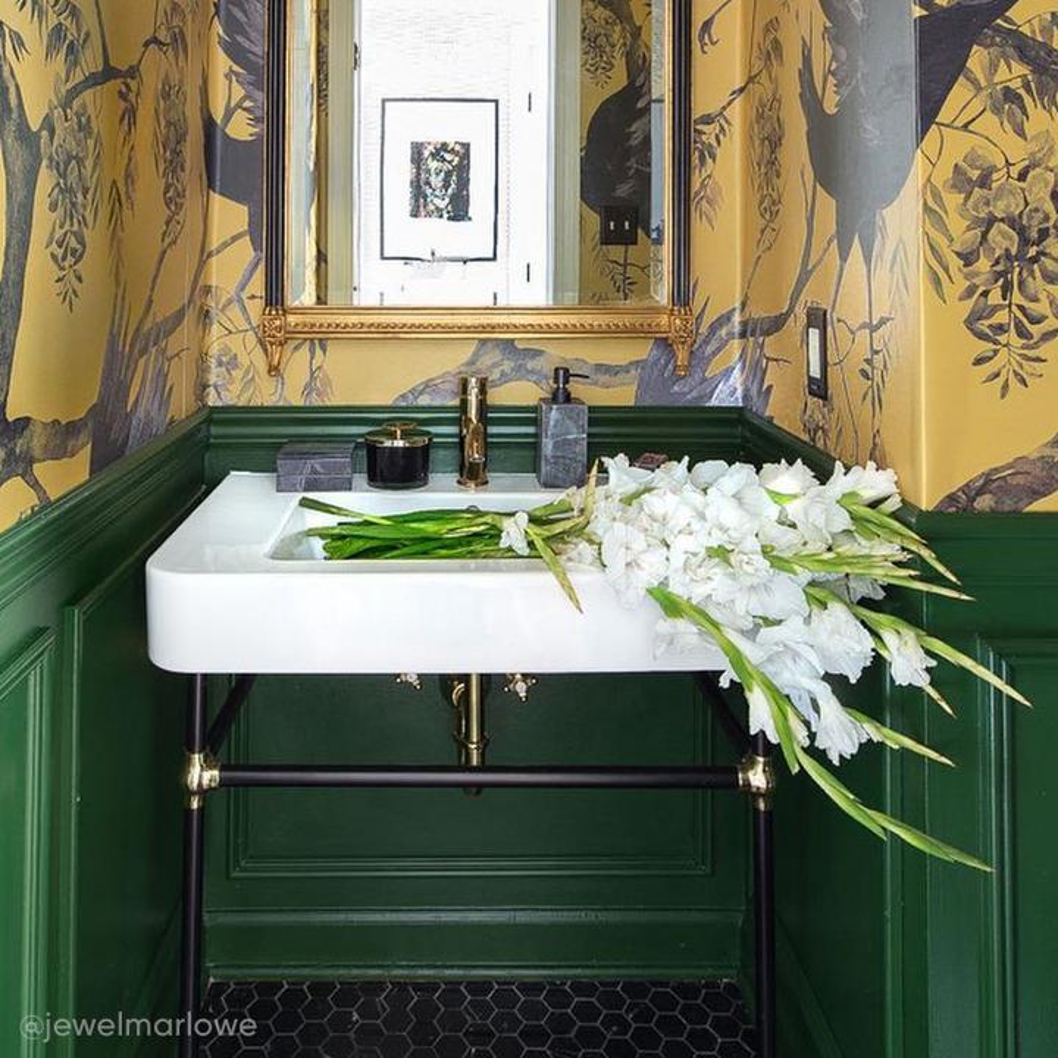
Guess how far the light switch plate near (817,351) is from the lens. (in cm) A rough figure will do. 223 centimetres.
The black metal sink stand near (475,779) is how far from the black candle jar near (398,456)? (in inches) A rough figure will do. 20 inches.
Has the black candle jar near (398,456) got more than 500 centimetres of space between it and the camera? No.
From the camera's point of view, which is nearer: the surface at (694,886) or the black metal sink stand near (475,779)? The black metal sink stand near (475,779).
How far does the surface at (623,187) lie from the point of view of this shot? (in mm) 2563 millimetres.
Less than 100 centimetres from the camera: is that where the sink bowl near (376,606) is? No.
